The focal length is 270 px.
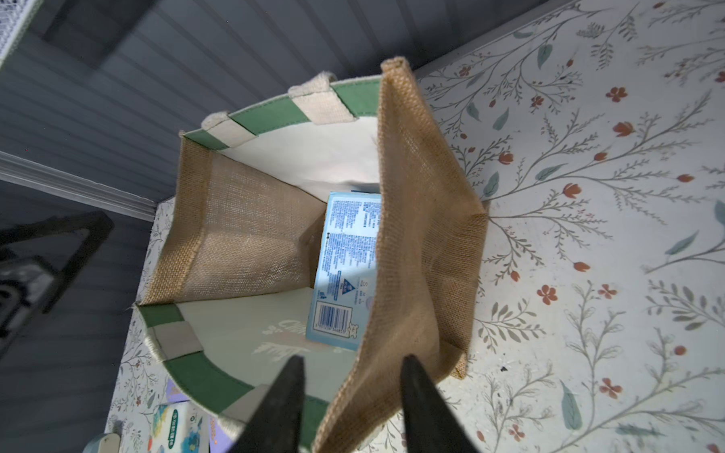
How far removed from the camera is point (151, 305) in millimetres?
247

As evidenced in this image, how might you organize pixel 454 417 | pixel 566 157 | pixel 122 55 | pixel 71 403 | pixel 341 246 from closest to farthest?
pixel 454 417 < pixel 341 246 < pixel 566 157 < pixel 122 55 < pixel 71 403

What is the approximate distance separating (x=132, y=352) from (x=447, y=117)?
823mm

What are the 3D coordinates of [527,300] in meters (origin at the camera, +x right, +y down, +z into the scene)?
(0.171, 0.071, 0.289)

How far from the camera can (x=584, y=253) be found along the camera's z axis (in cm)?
27.6

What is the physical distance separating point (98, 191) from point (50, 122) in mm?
246

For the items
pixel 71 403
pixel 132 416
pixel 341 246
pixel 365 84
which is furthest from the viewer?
pixel 71 403

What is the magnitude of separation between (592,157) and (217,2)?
477 mm

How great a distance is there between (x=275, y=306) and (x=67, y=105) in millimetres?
545

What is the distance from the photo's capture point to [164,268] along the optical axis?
0.250 meters

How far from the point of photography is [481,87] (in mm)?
373

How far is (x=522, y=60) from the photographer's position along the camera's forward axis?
35.5 centimetres

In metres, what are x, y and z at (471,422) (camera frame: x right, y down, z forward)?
(0.110, 0.185, 0.286)

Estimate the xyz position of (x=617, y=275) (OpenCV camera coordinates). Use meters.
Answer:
(0.237, 0.042, 0.260)

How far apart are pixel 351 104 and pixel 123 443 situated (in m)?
0.787

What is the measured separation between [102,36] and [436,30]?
1.564ft

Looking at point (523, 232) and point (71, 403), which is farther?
point (71, 403)

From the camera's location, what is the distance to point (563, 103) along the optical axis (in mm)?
318

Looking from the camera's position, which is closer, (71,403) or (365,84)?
(365,84)

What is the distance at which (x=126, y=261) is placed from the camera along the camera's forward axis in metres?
0.757

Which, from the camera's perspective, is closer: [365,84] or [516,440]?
[365,84]

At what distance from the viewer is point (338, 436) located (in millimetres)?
95

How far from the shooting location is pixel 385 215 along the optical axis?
115 millimetres
